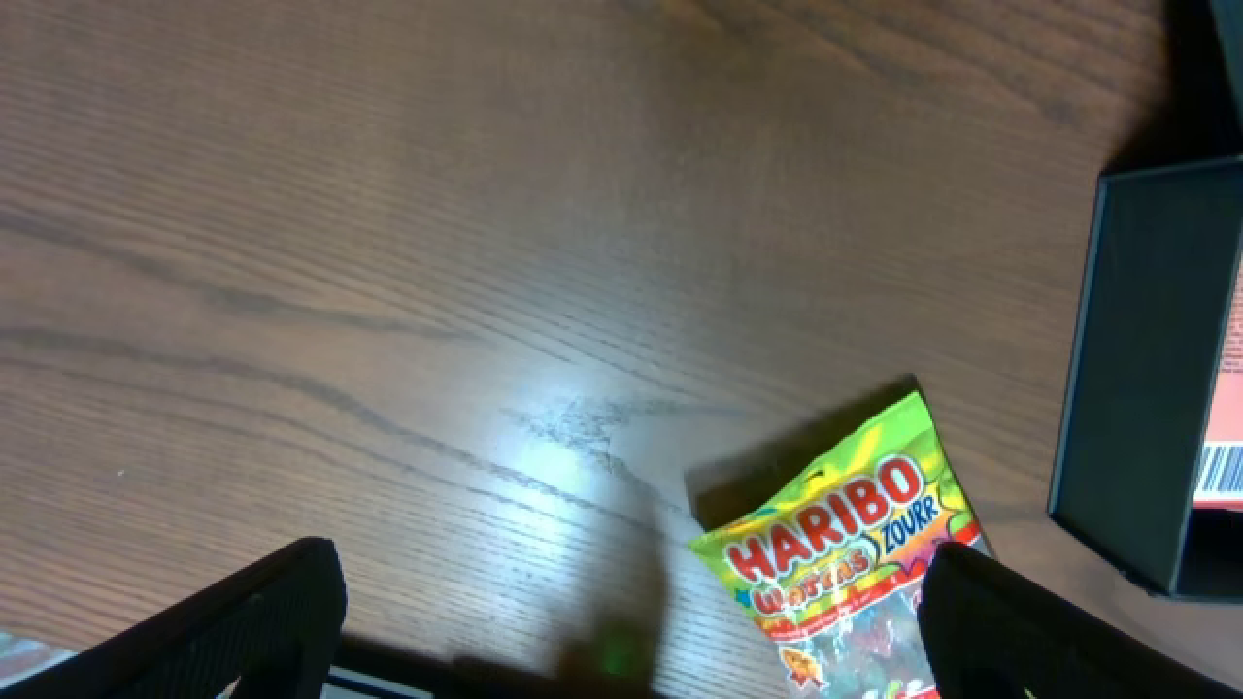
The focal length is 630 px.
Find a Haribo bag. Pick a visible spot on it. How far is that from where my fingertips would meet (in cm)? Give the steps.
Where the fingertips would meet: pixel (619, 573), depth ≈ 9.5 cm
Haribo bag: pixel (818, 562), depth ≈ 32.5 cm
Ahead = object depth - fingertip depth = 32.5 - 9.5 = 23.0 cm
Right of the fingertips ≈ 10.1 cm
Down from the fingertips ≈ 7.5 cm
Total distance = sqrt(ahead^2 + right^2 + down^2) = sqrt(23.0^2 + 10.1^2 + 7.5^2) = 26.2 cm
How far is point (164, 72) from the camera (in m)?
0.32
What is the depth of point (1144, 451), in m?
0.28
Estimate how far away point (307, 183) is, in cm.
33.0
